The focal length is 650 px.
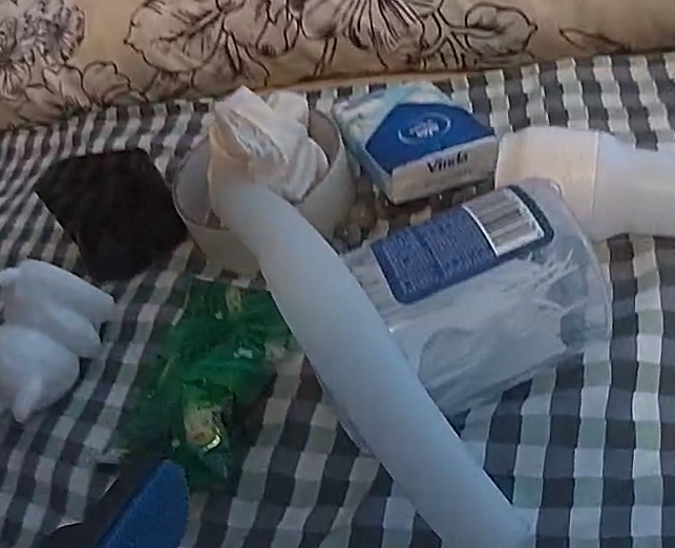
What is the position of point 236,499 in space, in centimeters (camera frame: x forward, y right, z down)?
(20.9, -3.6, 7.5)

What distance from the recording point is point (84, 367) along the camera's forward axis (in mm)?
271

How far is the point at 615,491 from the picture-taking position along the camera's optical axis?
0.174 metres

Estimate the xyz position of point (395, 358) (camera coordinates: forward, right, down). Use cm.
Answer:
(16.4, 1.5, 2.2)

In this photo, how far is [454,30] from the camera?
1.066 ft

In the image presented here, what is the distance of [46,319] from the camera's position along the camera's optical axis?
251 mm

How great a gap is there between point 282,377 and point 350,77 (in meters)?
0.207

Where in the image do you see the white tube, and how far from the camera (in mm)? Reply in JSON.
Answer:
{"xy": [370, 351], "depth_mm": 164}

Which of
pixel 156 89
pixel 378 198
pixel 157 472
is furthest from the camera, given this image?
pixel 156 89

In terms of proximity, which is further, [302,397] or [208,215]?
[208,215]

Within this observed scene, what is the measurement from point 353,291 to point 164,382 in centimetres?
10.0

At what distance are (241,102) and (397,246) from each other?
0.092m

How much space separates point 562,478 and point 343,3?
10.45 inches

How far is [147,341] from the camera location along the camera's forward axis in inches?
10.66

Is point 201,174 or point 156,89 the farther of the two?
point 156,89

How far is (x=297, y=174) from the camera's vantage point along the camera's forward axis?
0.249 metres

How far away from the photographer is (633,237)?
22.8cm

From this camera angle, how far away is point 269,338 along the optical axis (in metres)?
0.227
